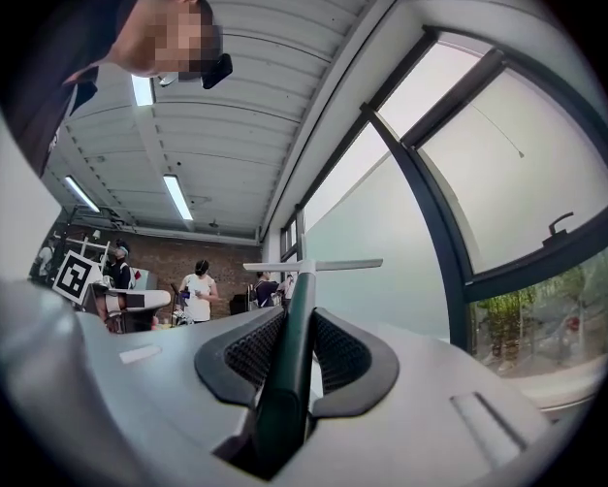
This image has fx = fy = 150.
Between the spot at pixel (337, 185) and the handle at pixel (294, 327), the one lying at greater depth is the spot at pixel (337, 185).
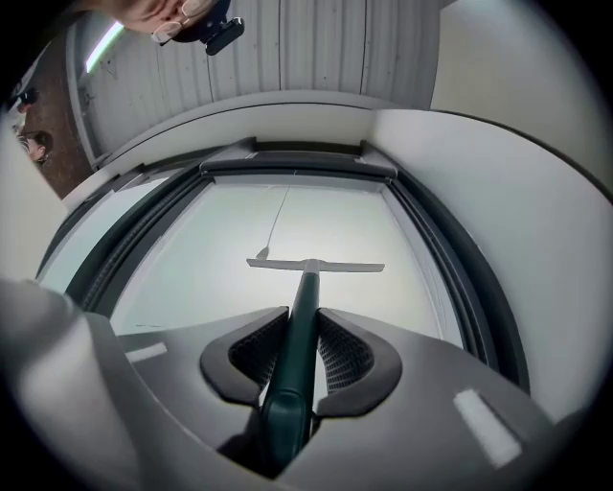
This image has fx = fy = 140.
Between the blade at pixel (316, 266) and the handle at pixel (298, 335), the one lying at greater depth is the blade.
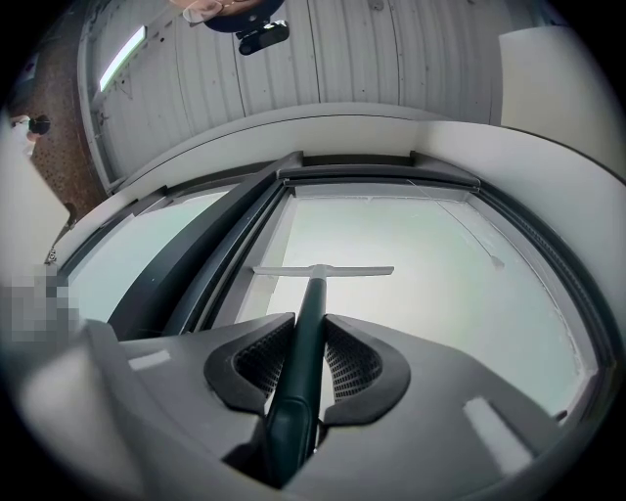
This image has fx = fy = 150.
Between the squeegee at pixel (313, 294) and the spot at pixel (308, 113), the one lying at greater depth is the spot at pixel (308, 113).
